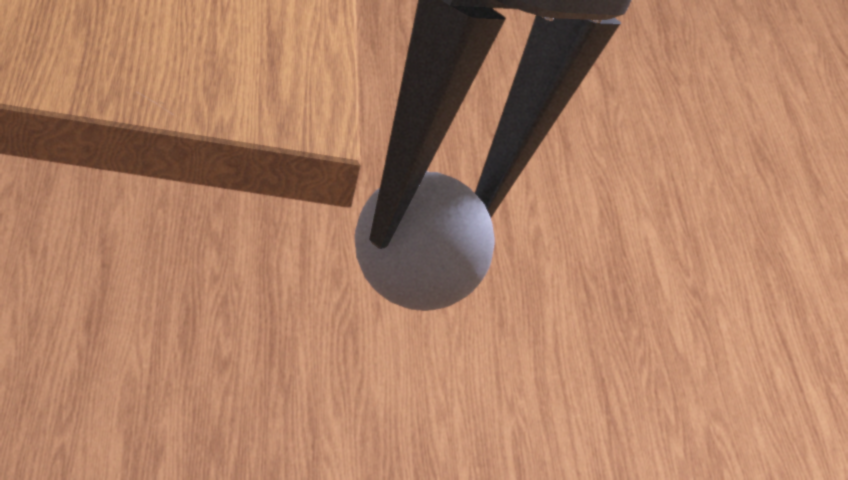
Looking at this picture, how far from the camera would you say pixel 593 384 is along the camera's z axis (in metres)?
2.29

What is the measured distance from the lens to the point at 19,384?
2076 mm

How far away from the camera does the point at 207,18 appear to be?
119.7 cm

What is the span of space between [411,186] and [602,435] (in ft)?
4.74

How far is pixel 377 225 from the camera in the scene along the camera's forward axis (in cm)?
80.5

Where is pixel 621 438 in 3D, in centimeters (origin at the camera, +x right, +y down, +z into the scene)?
(21.2, 21.3, 221.0)

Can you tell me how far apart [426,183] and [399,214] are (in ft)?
0.08

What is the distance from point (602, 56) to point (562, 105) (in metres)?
2.20

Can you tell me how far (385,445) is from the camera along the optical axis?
2.11 meters

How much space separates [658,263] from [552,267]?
14.8 cm

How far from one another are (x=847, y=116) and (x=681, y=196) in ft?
1.45

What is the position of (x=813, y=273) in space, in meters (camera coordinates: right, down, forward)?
(0.492, 0.042, 2.601)

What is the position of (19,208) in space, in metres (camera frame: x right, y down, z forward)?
(-0.462, -0.036, 2.353)

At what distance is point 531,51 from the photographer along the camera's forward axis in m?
0.83

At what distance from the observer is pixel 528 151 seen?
845 millimetres

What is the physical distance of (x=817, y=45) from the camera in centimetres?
321.8

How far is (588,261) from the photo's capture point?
2.51 m

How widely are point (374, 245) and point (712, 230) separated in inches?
73.74
